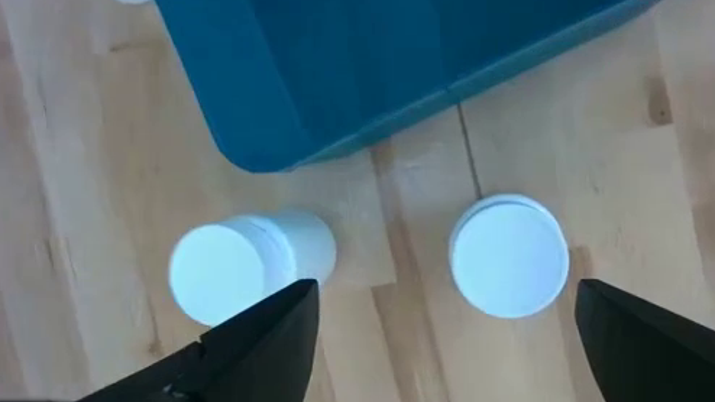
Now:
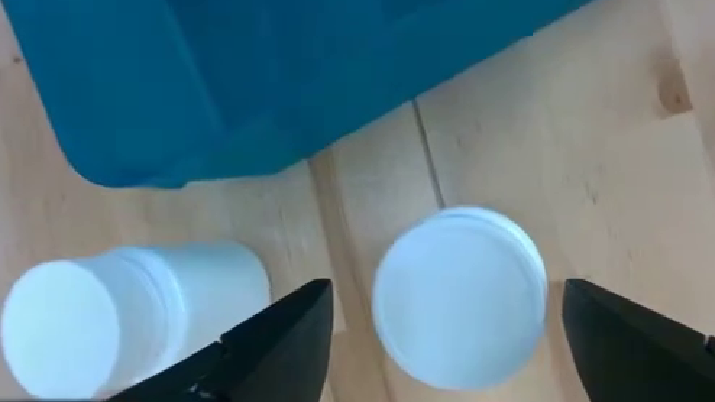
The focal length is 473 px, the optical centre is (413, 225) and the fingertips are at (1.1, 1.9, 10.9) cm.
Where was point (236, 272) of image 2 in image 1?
[315, 236]
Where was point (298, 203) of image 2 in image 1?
[361, 181]
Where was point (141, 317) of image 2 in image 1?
[273, 267]
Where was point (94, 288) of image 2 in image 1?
[244, 246]
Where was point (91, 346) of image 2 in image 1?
[241, 285]
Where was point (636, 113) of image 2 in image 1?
[629, 123]
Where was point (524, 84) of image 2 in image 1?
[546, 96]
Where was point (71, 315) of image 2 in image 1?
[226, 264]
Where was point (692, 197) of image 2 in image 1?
[668, 189]
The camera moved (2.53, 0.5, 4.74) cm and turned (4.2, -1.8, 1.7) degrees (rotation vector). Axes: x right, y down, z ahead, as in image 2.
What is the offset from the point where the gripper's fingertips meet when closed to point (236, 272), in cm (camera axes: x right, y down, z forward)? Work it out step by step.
Match in image 1: (315, 236)
Lens distortion: small
Corrected for the turn = (315, 236) rotated by (-4.2, 1.8, -1.7) degrees = (331, 273)
Disparity in x = 331 - 236 = 95 px
Pixels from centre = 331 - 413 = -82 px
Depth = (focal length * move right - pixels from centre * move ahead) / disparity = (473 * 2.53 - (-82) * 4.74) / 95 = (1196.69 - (-388.68)) / 95 = 1585.37 / 95 = 16.7 cm
Right of the camera = (x - centre x) * depth / focal length = (236 - 413) * 16.7 / 473 = -6.2 cm
Down from the camera = (y - centre y) * depth / focal length = (272 - 225) * 16.7 / 473 = 1.7 cm
From the fingertips = (right, down, depth) - fingertips = (-6.2, 1.7, 16.7) - (1.1, 1.9, 10.9) = (-7.3, -0.2, 5.8) cm
Between the fingers? no
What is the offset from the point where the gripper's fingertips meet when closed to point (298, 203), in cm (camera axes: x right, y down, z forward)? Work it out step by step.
Match in image 1: (361, 181)
Lens distortion: small
Corrected for the turn = (361, 181) rotated by (-4.2, 1.8, -1.7) degrees = (375, 217)
Disparity in x = 375 - 298 = 77 px
Pixels from centre = 375 - 413 = -38 px
Depth = (focal length * move right - pixels from centre * move ahead) / disparity = (473 * 2.53 - (-38) * 4.74) / 77 = (1196.69 - (-180.12)) / 77 = 1376.81 / 77 = 17.9 cm
Right of the camera = (x - centre x) * depth / focal length = (298 - 413) * 17.9 / 473 = -4.4 cm
Down from the camera = (y - centre y) * depth / focal length = (203 - 225) * 17.9 / 473 = -0.8 cm
From the fingertips = (right, down, depth) - fingertips = (-4.4, -0.8, 17.9) - (1.1, 1.9, 10.9) = (-5.5, -2.7, 7.0) cm
Between the fingers? no
